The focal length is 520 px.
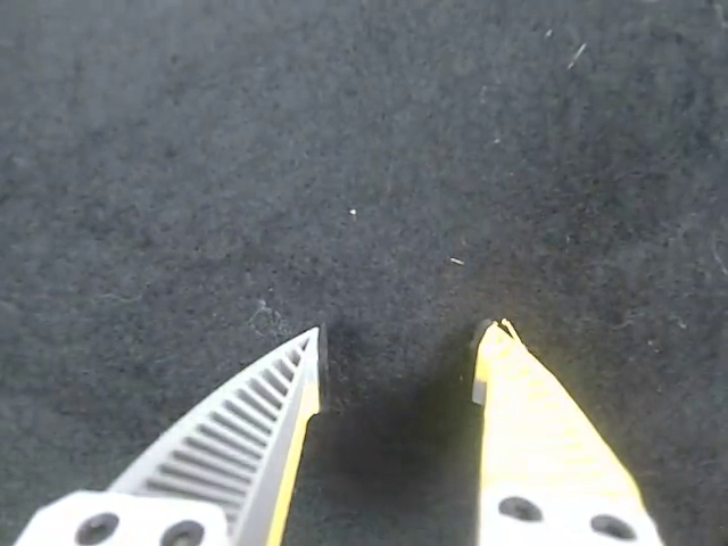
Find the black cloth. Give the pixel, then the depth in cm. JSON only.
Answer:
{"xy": [342, 137], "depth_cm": 11.2}

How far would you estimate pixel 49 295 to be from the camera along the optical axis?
0.395 feet

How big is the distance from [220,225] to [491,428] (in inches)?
2.79

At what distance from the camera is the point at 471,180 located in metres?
0.116

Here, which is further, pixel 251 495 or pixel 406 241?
pixel 406 241

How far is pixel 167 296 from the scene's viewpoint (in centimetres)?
12.1

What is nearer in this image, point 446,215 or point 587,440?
point 587,440

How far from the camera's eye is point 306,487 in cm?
13.9

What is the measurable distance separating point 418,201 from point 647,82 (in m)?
0.055

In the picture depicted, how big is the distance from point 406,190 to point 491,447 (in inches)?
2.23

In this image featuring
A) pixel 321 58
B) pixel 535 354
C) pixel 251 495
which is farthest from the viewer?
pixel 535 354

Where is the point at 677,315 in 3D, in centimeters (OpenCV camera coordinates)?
(8.0, 1.2, 12.9)

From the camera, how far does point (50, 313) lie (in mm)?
122

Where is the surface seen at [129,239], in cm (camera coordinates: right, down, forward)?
(-5.0, -0.6, 11.7)

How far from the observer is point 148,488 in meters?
0.079

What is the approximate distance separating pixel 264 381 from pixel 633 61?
0.102 m

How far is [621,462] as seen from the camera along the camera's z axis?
0.141 m

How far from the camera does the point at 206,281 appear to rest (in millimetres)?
121
